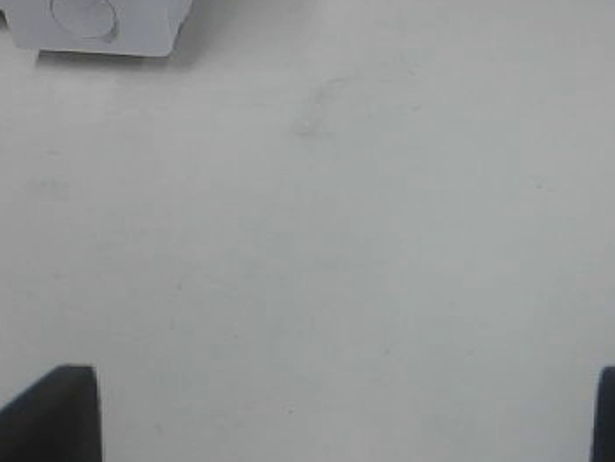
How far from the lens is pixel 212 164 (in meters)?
0.488

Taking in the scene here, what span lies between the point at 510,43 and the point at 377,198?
0.161m

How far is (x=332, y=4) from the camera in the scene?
22.81 inches

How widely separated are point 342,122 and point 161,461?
8.69 inches

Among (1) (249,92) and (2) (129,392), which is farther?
(1) (249,92)

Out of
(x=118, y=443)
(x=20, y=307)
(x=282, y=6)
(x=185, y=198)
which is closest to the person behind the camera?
(x=118, y=443)

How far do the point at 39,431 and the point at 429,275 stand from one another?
35.0 cm

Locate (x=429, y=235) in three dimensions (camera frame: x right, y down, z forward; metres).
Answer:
(0.063, 0.002, 0.452)

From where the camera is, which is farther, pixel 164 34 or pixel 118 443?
pixel 164 34

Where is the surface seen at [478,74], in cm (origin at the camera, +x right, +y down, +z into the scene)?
(10.5, -9.6, 53.3)

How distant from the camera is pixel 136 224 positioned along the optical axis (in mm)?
460

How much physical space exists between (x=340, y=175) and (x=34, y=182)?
0.540 ft

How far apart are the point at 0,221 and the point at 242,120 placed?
0.463 feet

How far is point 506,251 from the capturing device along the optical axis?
1.459 feet

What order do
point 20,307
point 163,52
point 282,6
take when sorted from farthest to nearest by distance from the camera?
point 282,6, point 163,52, point 20,307

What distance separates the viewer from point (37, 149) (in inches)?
19.54

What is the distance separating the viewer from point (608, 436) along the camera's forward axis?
4.50 inches

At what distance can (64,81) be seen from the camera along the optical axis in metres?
0.533

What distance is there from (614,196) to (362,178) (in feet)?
0.448

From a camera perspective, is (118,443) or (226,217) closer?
(118,443)

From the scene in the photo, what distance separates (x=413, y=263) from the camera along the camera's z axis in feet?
1.447

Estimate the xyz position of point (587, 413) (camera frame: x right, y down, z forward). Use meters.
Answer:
(0.124, 0.080, 0.387)

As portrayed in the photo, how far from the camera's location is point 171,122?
510 mm
